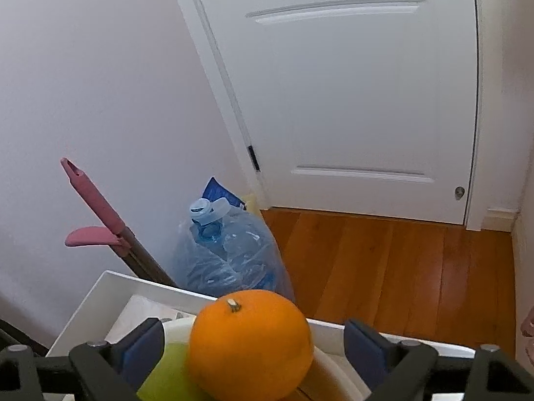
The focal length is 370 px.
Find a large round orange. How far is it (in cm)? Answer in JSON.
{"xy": [250, 353], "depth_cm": 14.0}
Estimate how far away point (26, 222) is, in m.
0.631
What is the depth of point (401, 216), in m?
1.228
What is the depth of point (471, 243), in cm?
108.2
